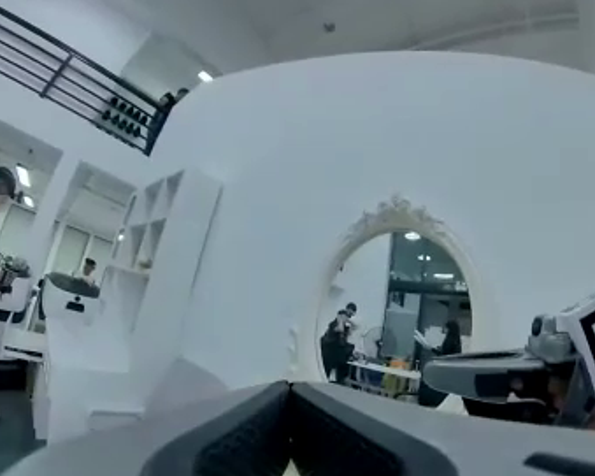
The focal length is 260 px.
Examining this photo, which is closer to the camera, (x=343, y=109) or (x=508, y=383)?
(x=508, y=383)

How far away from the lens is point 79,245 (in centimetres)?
575.2

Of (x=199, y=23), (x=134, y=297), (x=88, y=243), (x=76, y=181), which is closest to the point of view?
(x=134, y=297)

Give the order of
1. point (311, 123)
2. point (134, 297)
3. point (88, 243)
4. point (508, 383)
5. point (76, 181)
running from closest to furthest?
point (508, 383) < point (311, 123) < point (134, 297) < point (76, 181) < point (88, 243)

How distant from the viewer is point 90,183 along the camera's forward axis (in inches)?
117.76

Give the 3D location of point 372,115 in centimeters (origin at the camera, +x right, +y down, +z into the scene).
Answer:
(32.4, -52.8, 107.1)

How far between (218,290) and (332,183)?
0.720 meters

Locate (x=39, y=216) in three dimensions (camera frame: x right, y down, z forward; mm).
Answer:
(-2605, -258, 2012)

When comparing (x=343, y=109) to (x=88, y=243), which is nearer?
(x=343, y=109)

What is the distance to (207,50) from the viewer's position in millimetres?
3834

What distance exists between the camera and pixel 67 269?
5375mm

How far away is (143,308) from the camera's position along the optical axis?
1.132 metres

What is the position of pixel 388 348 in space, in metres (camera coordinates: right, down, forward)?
(0.256, 0.304, 0.679)

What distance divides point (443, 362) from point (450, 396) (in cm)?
45.8

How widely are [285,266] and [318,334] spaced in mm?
325

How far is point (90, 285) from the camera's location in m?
1.960

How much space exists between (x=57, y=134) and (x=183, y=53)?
2.632 m

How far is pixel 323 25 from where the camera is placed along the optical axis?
3.927 m

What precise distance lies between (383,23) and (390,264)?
509.8 cm

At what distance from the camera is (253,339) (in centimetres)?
97.5

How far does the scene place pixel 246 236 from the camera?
49.07 inches

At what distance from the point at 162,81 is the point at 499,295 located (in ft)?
20.424

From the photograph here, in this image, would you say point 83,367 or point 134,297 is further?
point 134,297
